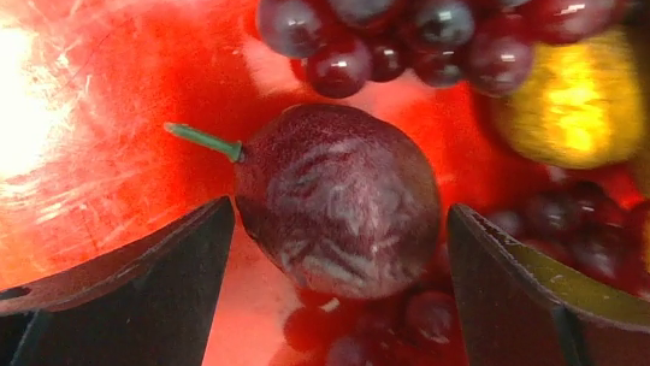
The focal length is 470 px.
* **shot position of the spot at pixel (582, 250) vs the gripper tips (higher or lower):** lower
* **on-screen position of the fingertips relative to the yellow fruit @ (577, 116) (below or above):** below
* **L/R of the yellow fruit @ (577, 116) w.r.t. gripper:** right
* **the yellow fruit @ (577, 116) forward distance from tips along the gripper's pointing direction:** 1 in
